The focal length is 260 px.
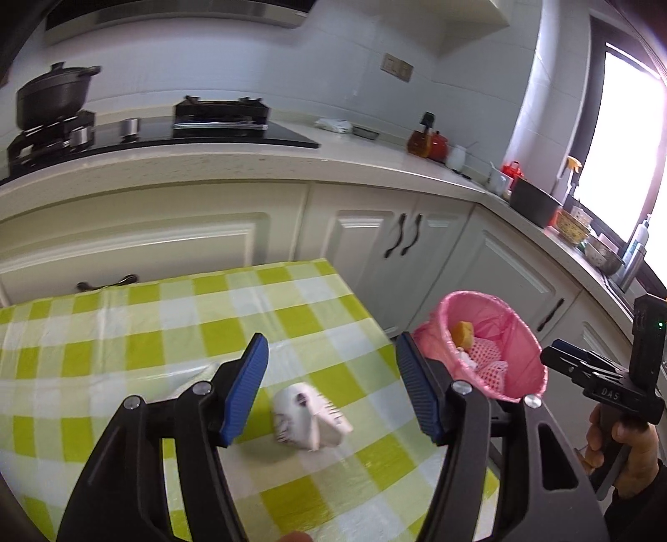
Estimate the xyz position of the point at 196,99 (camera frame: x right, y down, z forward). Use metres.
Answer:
(-0.287, -0.371, 0.397)

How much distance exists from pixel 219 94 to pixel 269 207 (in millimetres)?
603

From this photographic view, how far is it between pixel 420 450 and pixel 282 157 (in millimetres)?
428

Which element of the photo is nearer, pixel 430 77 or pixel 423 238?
pixel 423 238

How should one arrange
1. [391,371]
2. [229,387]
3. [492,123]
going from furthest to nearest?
[492,123] > [391,371] > [229,387]

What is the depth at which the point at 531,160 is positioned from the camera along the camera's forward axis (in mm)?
896

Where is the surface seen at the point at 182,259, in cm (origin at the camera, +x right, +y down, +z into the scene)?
(-25.1, -2.5, 38.2)

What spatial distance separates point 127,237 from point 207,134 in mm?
208

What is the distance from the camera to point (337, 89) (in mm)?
821

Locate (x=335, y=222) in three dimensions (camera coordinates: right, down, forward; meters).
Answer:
(0.007, -0.105, 0.509)

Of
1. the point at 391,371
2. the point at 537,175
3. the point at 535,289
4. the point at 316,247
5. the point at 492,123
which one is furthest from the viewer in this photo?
the point at 537,175

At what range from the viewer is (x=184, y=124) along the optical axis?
0.389 meters

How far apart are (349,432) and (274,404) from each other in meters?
0.083

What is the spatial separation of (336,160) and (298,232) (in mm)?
156

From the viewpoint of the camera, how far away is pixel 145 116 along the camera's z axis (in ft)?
1.766

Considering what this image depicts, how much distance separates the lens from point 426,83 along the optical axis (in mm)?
945

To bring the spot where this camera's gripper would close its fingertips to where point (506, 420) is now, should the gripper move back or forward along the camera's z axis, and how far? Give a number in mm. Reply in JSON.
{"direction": "back", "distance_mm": 72}

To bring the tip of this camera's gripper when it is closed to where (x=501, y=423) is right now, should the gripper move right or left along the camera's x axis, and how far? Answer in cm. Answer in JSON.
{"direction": "right", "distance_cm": 5.4}

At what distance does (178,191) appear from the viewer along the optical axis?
30.5 centimetres

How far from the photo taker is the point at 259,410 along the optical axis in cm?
24.9

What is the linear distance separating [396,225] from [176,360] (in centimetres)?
54.0

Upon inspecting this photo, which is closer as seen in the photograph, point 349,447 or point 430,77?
point 349,447

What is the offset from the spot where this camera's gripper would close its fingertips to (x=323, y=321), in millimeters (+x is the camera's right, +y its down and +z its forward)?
(-12, 36, 253)

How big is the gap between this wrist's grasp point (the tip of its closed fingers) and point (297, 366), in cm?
20.3

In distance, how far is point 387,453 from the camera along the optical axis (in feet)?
0.783

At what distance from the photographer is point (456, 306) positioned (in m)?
0.426

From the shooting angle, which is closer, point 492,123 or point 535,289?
point 535,289
